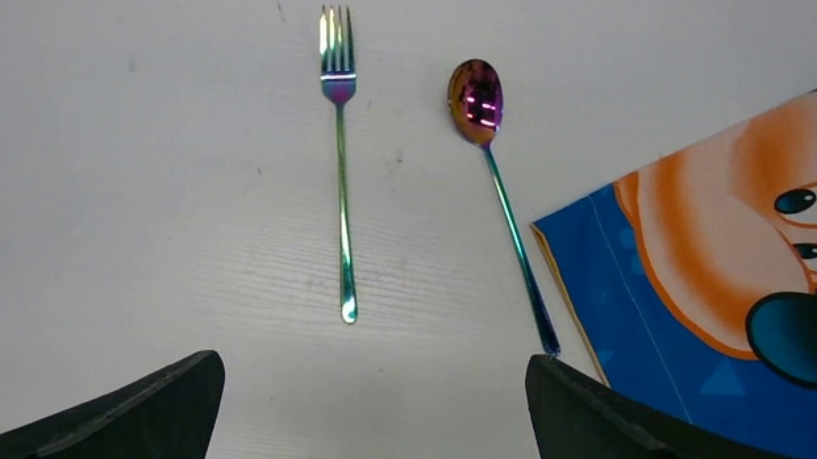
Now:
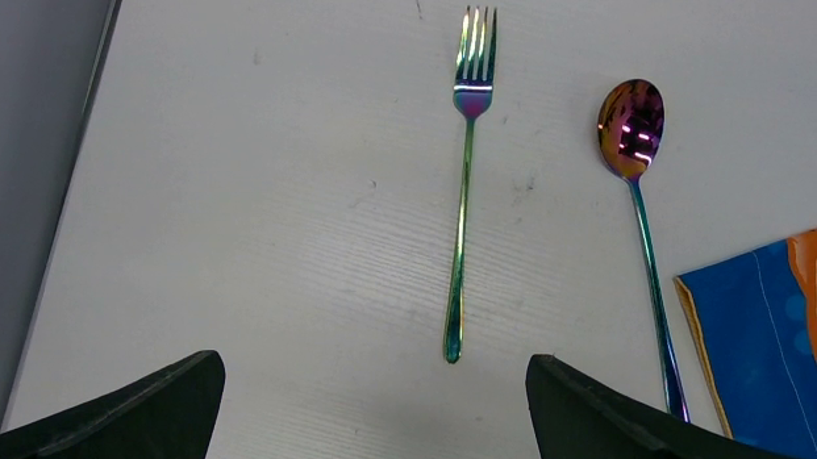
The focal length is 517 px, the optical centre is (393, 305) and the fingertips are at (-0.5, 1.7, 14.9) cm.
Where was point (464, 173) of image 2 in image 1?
[340, 154]
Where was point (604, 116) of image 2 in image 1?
[453, 92]
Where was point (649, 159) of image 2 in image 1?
[495, 126]
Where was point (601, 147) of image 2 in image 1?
[454, 119]
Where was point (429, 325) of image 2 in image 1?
[326, 293]
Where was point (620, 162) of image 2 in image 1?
[471, 130]
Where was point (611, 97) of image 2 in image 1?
[455, 76]
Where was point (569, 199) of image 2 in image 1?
[433, 167]
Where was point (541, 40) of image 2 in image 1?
[391, 31]
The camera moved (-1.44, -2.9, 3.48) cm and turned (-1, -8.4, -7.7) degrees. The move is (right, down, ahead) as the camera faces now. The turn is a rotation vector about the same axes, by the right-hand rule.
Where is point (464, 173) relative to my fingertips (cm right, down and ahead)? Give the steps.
Same point in image 1: (340, 154)
Lens distortion: small
Without the rotation = (340, 154) rotated by (1, 8.4, 7.7) degrees = (437, 144)
Parallax in y = 144 - 173 = -29 px
Pixels from centre = 144 - 305 = -161 px
Depth = (focal length * move down - pixels from centre * move ahead) / parallax = (517 * (-2.9) - (-161) * 3.48) / (-29) = (-1499.3 - (-560.28)) / (-29) = -939.02 / (-29) = 32.4 cm
Right of the camera = (x - centre x) * depth / focal length = (464 - 393) * 32.4 / 517 = 4.4 cm
Down from the camera = (y - centre y) * depth / focal length = (173 - 305) * 32.4 / 517 = -8.3 cm
From the fingertips = (right, down, depth) - fingertips = (4.4, -8.3, 32.4) - (-0.5, 1.7, 14.9) = (4.9, -10.0, 17.5) cm
If I closed now, would that point be between the fingertips? no
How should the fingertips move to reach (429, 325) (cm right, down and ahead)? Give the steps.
Same point in image 1: (326, 293)
Lens distortion: small
Without the rotation = (326, 293) rotated by (1, 8.4, 7.7) degrees = (405, 280)
Parallax in y = 280 - 325 = -45 px
Pixels from centre = 280 - 305 = -25 px
Depth = (focal length * move down - pixels from centre * move ahead) / parallax = (517 * (-2.9) - (-25) * 3.48) / (-45) = (-1499.3 - (-87)) / (-45) = -1412.3 / (-45) = 31.4 cm
Right of the camera = (x - centre x) * depth / focal length = (429 - 393) * 31.4 / 517 = 2.2 cm
Down from the camera = (y - centre y) * depth / focal length = (325 - 305) * 31.4 / 517 = 1.2 cm
From the fingertips = (right, down, depth) - fingertips = (2.2, 1.2, 31.4) - (-0.5, 1.7, 14.9) = (2.7, -0.5, 16.5) cm
If I closed now, would that point be between the fingertips? no
